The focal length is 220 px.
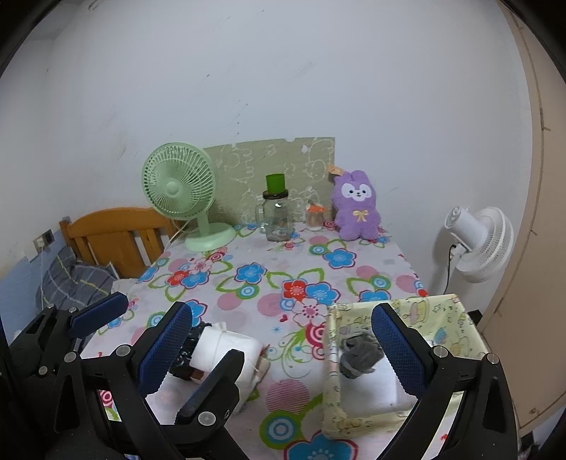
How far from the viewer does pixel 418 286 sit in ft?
1.294

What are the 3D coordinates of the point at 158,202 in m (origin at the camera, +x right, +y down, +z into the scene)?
(-0.327, -0.106, 0.507)

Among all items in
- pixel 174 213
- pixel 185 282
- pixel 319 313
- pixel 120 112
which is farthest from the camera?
pixel 120 112

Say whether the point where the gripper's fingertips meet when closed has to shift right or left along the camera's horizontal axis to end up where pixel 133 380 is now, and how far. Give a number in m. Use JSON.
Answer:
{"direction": "left", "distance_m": 0.057}

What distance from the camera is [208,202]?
1.747 ft

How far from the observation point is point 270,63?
496 mm

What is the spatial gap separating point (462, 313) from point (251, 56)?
0.797 meters

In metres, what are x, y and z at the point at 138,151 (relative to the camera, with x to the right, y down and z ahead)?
(-0.540, -0.344, 0.644)

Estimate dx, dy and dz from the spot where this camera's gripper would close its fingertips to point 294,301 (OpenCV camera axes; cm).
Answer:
(2.4, 7.5, 27.3)

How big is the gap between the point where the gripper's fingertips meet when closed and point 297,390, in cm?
20.0

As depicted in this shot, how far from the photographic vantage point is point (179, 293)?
0.444m

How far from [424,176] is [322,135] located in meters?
0.387

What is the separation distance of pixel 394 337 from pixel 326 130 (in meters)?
0.643

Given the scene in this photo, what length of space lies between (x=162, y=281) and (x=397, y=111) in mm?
845

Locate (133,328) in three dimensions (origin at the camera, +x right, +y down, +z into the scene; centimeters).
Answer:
(-30.1, 17.6, 34.4)

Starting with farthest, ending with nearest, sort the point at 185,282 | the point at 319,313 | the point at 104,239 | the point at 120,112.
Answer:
the point at 104,239, the point at 120,112, the point at 185,282, the point at 319,313

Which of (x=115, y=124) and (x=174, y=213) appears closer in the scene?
(x=174, y=213)

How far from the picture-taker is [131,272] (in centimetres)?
88.6

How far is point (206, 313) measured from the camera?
388mm

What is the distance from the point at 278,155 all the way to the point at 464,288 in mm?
1121

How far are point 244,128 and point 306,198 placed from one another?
304 millimetres

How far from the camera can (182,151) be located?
0.445 m

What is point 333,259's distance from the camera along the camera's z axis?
518 mm

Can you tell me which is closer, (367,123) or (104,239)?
(367,123)

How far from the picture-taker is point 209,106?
571 mm

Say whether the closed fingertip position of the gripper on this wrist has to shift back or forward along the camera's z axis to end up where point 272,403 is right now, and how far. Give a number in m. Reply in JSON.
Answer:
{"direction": "forward", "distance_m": 0.100}
